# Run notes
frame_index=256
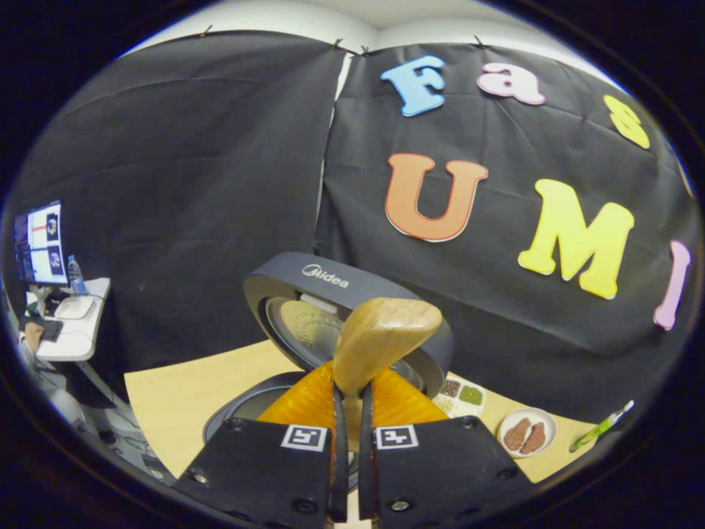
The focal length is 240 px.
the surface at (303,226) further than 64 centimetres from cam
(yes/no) yes
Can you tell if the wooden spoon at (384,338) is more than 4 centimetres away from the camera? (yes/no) yes
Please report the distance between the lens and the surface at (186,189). around 79.0 centimetres
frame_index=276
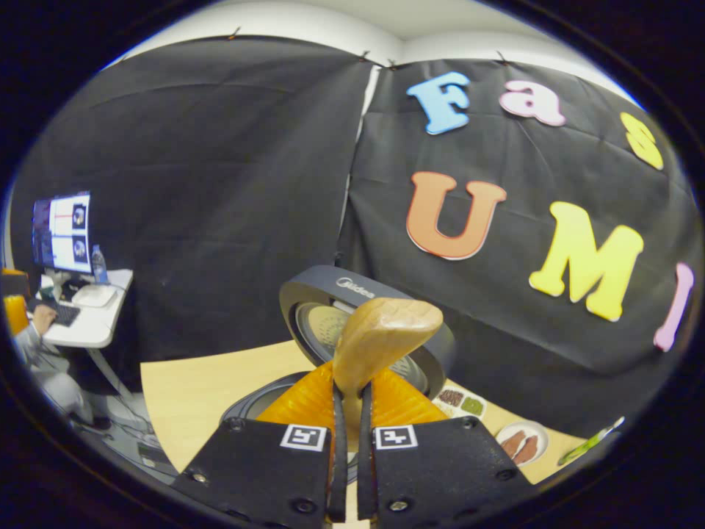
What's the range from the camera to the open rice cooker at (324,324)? around 27.9 centimetres
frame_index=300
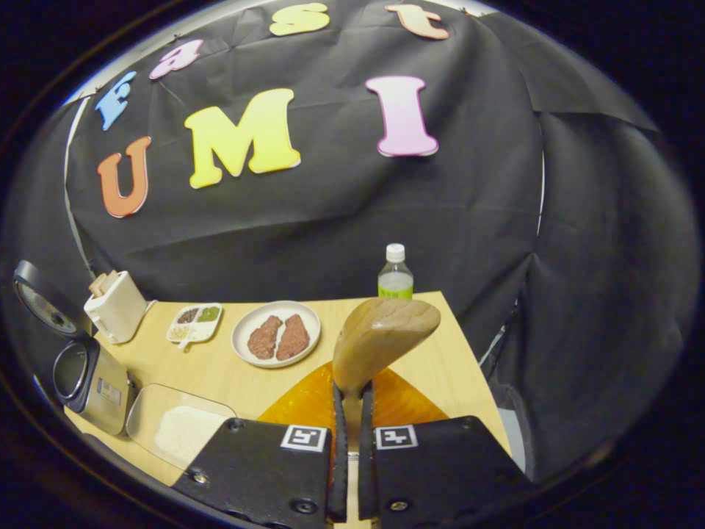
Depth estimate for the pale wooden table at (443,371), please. around 35.7 centimetres
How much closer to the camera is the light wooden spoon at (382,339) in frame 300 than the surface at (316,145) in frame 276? 79.4 centimetres
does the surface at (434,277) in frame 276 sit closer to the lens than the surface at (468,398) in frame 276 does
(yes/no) no
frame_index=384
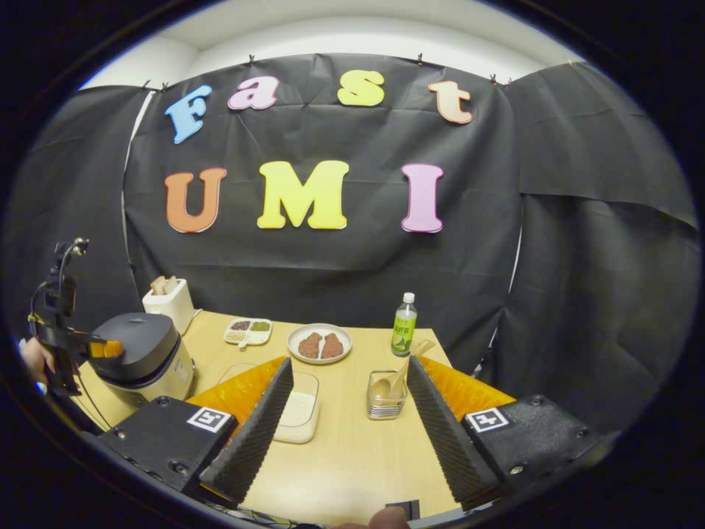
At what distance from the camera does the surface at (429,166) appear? around 85.0 centimetres
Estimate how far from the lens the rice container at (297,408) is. around 41.7 centimetres
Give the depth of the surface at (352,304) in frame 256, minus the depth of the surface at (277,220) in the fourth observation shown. -75.5 centimetres
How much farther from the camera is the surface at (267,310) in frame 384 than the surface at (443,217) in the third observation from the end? 22.3 centimetres
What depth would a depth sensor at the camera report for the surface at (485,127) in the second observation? around 59.0 centimetres
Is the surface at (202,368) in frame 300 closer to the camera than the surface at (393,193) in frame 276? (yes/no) yes
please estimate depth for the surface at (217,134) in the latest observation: around 75.2 centimetres
